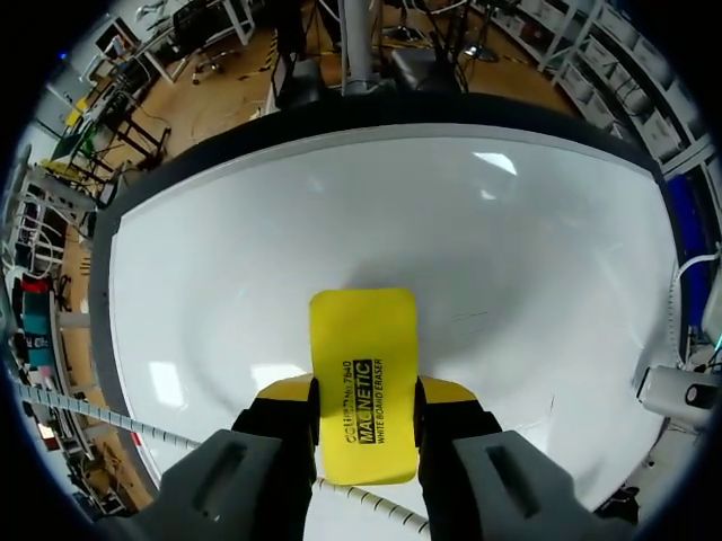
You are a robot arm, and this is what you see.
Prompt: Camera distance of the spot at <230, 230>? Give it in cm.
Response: 16 centimetres.

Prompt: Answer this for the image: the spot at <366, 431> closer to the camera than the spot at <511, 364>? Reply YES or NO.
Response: YES.

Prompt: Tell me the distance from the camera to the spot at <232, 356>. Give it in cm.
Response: The depth is 15 centimetres.

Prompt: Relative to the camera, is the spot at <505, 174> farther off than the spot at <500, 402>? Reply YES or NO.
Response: YES.

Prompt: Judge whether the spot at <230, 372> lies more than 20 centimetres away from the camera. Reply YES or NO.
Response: NO.

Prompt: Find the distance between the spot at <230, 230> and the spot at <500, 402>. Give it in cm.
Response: They're about 24 centimetres apart.

